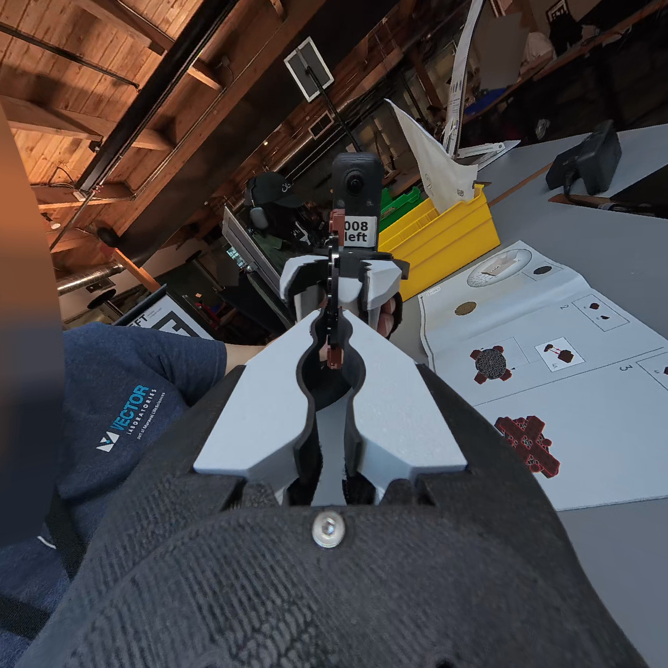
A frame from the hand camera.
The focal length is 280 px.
The image puts the point at (x=629, y=566) at a depth of 137 millimeters.
Judging by eye, the point at (x=446, y=261) is 488 millimeters from the camera.
In this image, the depth of the point at (x=534, y=456) is roughly 198 millimeters.
The point at (x=21, y=81) lies at roughly 2573 millimeters from the camera.
Going straight from the point at (x=98, y=117) to the point at (x=21, y=81) covers 943 millimeters.
In camera coordinates, the point at (x=448, y=277) has a depth of 500 millimeters.
Seen from the camera, the point at (x=654, y=245) lies at a depth of 273 millimeters.
